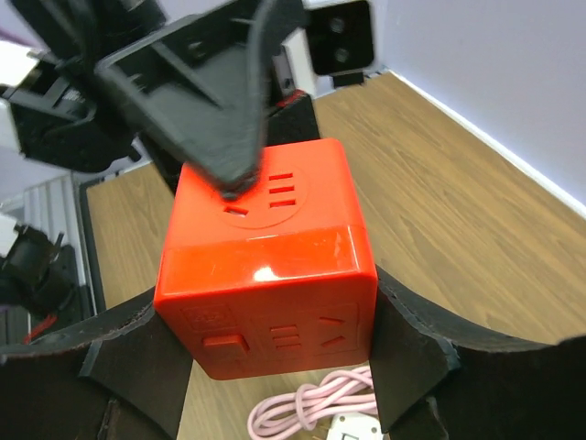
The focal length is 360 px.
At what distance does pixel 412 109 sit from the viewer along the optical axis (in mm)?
744

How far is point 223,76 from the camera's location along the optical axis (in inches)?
5.74

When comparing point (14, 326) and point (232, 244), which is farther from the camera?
point (14, 326)

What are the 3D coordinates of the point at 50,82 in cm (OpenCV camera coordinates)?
(-17.4, -9.9, 25.5)

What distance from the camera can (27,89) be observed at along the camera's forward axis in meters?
0.242

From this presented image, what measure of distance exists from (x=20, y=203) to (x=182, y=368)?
2.473 feet

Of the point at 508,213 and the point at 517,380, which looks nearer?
the point at 517,380

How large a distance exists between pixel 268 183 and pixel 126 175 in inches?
26.57

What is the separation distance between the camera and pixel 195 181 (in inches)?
4.69

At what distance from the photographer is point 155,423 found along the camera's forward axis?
9.1cm

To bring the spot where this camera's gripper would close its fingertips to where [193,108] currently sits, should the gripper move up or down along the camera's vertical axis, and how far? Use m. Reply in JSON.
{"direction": "up", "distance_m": 0.061}

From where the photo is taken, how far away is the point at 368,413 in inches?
15.83

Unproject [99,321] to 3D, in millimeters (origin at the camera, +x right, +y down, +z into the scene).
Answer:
(-48, 24, 89)

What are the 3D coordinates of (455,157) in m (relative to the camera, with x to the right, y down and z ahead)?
(0.291, -0.118, 0.651)

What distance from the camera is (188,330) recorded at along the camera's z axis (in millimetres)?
104

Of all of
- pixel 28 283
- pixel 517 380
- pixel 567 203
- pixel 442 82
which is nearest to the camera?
pixel 517 380

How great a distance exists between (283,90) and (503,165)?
0.562 meters

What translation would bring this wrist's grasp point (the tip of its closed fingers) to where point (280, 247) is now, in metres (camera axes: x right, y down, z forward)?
(0.001, -0.013, -0.051)

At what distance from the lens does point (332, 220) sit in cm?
10.1

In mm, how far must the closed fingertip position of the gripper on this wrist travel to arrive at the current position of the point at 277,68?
115

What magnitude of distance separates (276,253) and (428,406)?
49 millimetres

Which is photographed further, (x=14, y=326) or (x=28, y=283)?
(x=14, y=326)

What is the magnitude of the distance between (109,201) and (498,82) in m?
0.722

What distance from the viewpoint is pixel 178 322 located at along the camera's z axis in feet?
0.330

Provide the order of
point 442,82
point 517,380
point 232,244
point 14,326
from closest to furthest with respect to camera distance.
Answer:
point 517,380 < point 232,244 < point 14,326 < point 442,82

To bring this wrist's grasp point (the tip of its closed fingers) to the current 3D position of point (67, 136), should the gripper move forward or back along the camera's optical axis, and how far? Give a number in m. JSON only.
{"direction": "forward", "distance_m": 0.096}

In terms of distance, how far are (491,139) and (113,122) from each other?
653 mm
